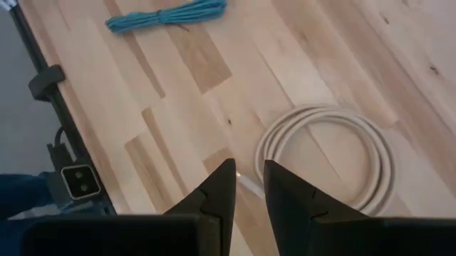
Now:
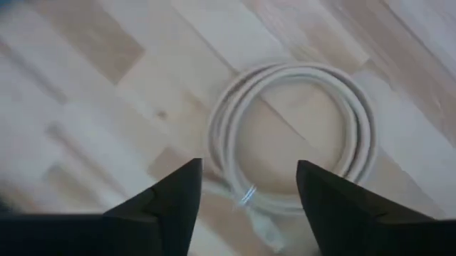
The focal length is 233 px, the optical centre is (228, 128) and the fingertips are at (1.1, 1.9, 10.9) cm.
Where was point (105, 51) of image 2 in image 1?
[204, 69]
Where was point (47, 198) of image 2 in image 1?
[120, 161]
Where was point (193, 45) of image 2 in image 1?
[267, 80]
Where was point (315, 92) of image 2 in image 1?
[350, 134]
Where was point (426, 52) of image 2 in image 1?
[444, 126]
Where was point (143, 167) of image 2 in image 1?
[201, 158]
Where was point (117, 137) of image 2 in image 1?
[189, 131]
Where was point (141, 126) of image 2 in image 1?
[210, 127]
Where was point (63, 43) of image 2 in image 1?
[177, 57]
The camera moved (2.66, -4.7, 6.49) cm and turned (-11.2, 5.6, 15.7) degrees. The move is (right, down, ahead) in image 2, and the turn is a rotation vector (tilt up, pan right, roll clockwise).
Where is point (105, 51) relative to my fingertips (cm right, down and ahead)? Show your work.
Same point in image 1: (204, 69)
Lens distortion: small
Without the rotation = (204, 69) rotated by (11.2, -5.6, -15.7) degrees = (155, 29)
Disparity in x = 155 - 105 = 50 px
Pixels from centre = 155 - 228 = -73 px
Depth = (focal length · move right - pixels from centre · move ahead) / disparity = (233 · 2.66 - (-73) · 6.49) / 50 = (619.78 - (-473.77)) / 50 = 1093.55 / 50 = 21.9 cm
Right of the camera = (x - centre x) · depth / focal length = (105 - 228) · 21.9 / 233 = -11.6 cm
Down from the camera = (y - centre y) · depth / focal length = (51 - 128) · 21.9 / 233 = -7.2 cm
From the fingertips = (right, down, depth) - fingertips = (-11.6, -7.2, 21.9) - (1.1, 1.9, 10.9) = (-12.7, -9.1, 11.0) cm
Between the fingers? no
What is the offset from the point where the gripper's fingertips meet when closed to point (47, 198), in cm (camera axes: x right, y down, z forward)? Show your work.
Same point in image 1: (120, 161)
Lens distortion: small
Without the rotation = (120, 161) rotated by (11.2, -5.6, -15.7) degrees = (101, 148)
Disparity in x = 101 - 47 = 54 px
Pixels from centre = 101 - 228 = -127 px
Depth = (focal length · move right - pixels from centre · move ahead) / disparity = (233 · 2.66 - (-127) · 6.49) / 54 = (619.78 - (-824.23)) / 54 = 1444.01 / 54 = 26.7 cm
Right of the camera ≈ -21.1 cm
Down from the camera ≈ 8.1 cm
From the fingertips = (right, down, depth) - fingertips = (-21.1, 8.1, 26.7) - (1.1, 1.9, 10.9) = (-22.2, 6.2, 15.8) cm
Between the fingers? no
